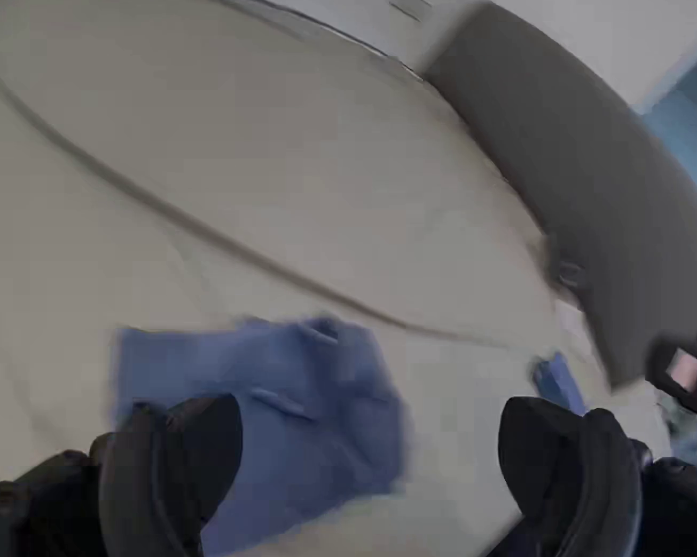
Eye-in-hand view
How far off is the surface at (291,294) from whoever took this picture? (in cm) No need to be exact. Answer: approx. 30 centimetres
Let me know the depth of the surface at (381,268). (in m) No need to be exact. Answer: approx. 0.39 metres
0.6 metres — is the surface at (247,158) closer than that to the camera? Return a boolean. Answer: true
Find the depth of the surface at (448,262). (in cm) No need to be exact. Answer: approx. 49 centimetres
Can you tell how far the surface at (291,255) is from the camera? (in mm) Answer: approx. 328 millimetres
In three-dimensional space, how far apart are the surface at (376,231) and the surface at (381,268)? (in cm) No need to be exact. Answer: approx. 6 centimetres
